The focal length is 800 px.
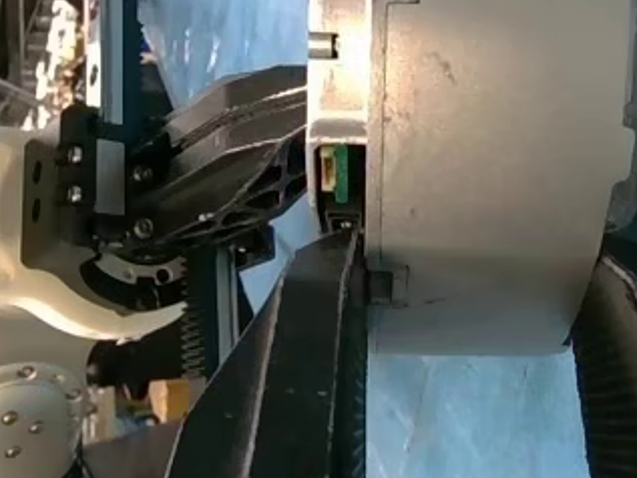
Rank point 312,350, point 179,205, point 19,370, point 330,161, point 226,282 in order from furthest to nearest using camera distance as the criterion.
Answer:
point 19,370 → point 226,282 → point 179,205 → point 330,161 → point 312,350

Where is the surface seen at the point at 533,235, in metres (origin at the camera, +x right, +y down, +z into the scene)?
(0.022, 0.000, 0.081)

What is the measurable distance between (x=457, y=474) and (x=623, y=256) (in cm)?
11.3

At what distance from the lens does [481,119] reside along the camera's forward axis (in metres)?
0.077

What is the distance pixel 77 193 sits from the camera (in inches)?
7.41

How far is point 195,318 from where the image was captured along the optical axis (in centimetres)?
20.6

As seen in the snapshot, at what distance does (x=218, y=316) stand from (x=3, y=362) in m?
0.110

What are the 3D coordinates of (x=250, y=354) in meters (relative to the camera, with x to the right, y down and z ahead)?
(-0.006, 0.010, 0.073)

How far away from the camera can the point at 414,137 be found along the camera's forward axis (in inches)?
3.09

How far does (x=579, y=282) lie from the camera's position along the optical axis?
0.279 ft

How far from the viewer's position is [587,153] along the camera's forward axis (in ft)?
0.251

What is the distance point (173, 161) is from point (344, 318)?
0.113m

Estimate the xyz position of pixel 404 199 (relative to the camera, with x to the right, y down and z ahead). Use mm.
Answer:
(9, -4, 81)

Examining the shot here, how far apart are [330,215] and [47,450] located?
23.9cm

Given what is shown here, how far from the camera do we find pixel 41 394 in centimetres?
28.9

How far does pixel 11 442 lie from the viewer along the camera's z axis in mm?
291

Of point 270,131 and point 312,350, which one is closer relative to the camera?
point 312,350

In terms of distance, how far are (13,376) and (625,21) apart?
256 millimetres

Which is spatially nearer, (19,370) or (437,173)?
(437,173)

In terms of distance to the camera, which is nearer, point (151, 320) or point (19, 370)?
point (151, 320)

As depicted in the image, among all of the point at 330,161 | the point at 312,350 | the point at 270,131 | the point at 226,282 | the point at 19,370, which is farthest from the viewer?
the point at 19,370

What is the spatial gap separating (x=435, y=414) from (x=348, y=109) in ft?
0.403

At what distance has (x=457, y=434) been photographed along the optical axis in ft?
0.595
